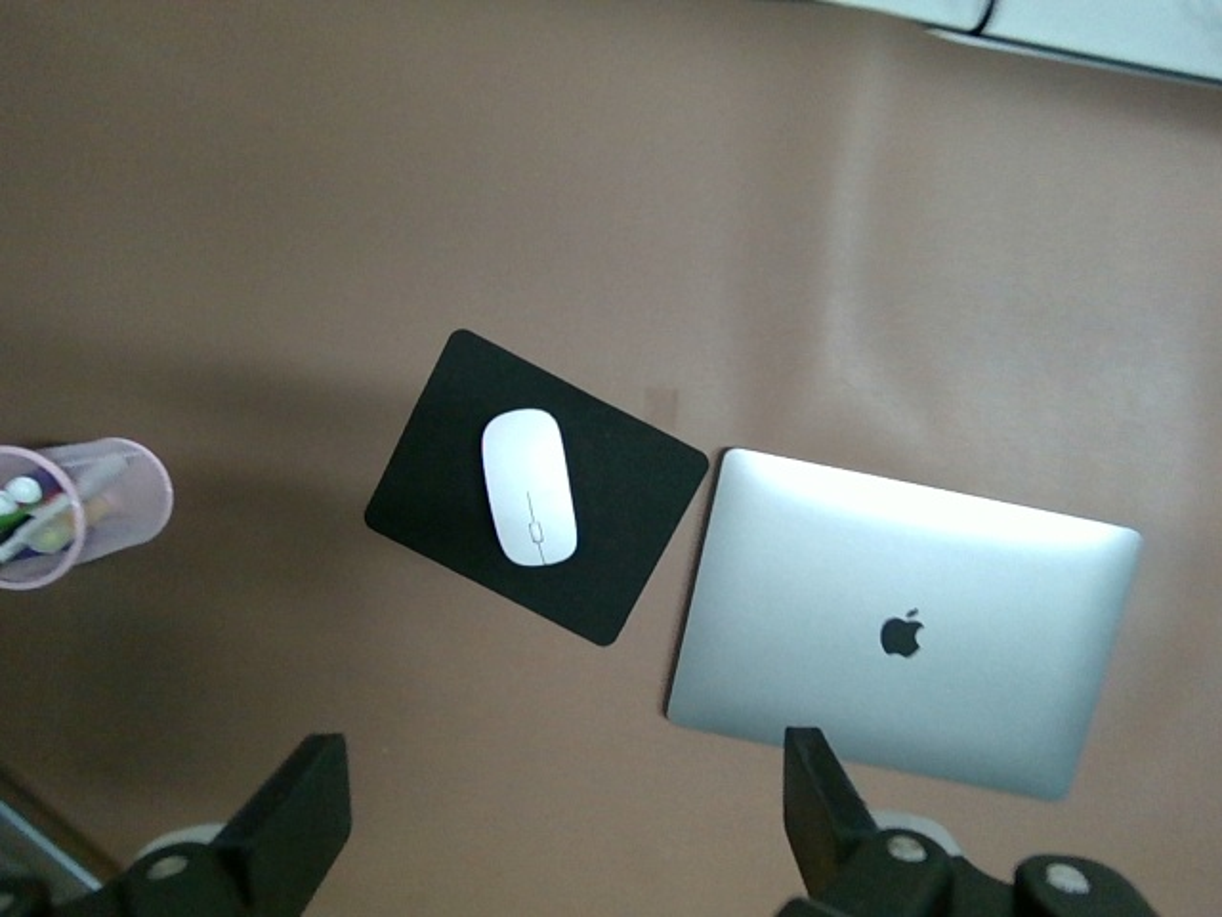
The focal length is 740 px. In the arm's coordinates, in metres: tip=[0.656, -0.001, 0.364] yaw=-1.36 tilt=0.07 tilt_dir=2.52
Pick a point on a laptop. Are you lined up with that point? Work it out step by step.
Laptop: at (930, 625)
Spot straight below the gripper: (628, 485)
Offset right in the image ≈ 0.216 m
Offset up in the image ≈ -0.104 m
Image right, in the arm's axes = (cos(yaw), sin(yaw)) = (cos(-1.36), sin(-1.36)) = (0.209, -0.978)
Image up, in the arm's axes = (-sin(yaw), cos(yaw)) = (0.978, 0.209)
Move = offset right · image right + offset up · image up = 0.216 · (0.209, -0.978) + (-0.104) · (0.978, 0.209) = (-0.057, -0.233) m
Goal = tip + move = (0.656, -0.001) + (-0.057, -0.233) = (0.599, -0.234) m
Length of the move = √((-0.057)² + (-0.233)²) = 0.240 m
Lined up (within 0.02 m)? 0.240 ≥ 0.02, so no
